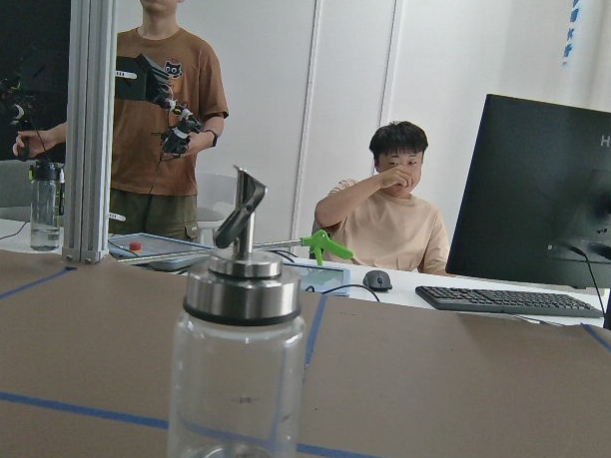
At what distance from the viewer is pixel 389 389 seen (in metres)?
0.456

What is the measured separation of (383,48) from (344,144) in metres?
0.550

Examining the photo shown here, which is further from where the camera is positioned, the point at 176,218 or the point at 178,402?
the point at 176,218

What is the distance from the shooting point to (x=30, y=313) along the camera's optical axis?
1.770 feet

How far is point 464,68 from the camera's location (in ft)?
8.135

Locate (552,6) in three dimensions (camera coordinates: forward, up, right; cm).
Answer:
(238.6, 115.5, 128.1)

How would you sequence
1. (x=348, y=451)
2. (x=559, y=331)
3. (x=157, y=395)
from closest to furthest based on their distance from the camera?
(x=348, y=451) < (x=157, y=395) < (x=559, y=331)

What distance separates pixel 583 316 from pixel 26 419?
1.195 m

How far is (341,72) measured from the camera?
254.4cm

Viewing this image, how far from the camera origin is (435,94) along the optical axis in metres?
2.512

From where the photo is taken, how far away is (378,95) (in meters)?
2.542

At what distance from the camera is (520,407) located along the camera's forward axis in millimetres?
451

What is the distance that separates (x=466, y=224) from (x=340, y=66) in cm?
195.1

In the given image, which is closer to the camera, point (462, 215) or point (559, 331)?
point (559, 331)

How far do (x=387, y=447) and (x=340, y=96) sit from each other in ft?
7.824

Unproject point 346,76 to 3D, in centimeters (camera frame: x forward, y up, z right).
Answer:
(254.5, 84.3, 22.8)

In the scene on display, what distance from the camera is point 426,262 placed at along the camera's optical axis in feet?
5.699

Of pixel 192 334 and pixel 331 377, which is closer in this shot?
pixel 192 334

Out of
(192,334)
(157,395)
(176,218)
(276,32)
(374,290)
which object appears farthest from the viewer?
(276,32)

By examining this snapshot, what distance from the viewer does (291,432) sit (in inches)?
7.93

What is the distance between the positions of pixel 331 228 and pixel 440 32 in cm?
142.0

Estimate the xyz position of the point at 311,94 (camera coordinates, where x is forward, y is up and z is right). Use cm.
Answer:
(257.3, 75.2, 3.6)

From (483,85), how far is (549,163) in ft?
6.227
